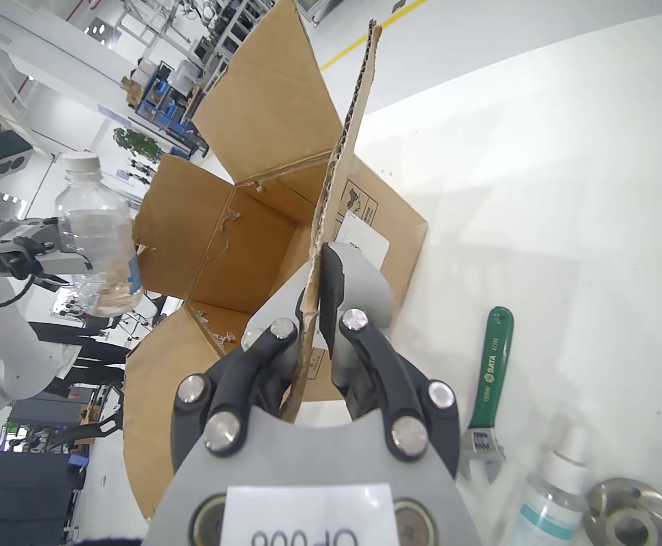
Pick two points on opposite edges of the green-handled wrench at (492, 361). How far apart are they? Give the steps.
Physical span ≈ 13.6 cm
Edges: (482, 460), (499, 306)
Span in the image = √((499 − 482)² + (460 − 306)²) = 155 px
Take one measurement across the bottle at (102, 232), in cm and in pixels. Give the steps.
Physical span ≈ 6.8 cm
Edges: (61, 239), (130, 228)
Span in the image = √((130 − 61)² + (239 − 228)²) = 70 px
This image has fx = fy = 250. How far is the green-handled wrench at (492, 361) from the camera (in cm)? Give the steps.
Depth = focal length × physical span ÷ span in the image = 250 × 13.6 ÷ 155 = 21.9 cm
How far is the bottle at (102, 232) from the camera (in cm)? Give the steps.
Depth = focal length × physical span ÷ span in the image = 250 × 6.8 ÷ 70 = 24.3 cm
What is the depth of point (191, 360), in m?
0.28
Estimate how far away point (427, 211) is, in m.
0.32
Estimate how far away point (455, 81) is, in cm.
35.0
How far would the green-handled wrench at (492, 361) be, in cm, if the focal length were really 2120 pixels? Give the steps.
Depth = focal length × physical span ÷ span in the image = 2120 × 13.6 ÷ 155 = 186.0 cm
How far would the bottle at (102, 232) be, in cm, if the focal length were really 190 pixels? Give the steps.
Depth = focal length × physical span ÷ span in the image = 190 × 6.8 ÷ 70 = 18.5 cm
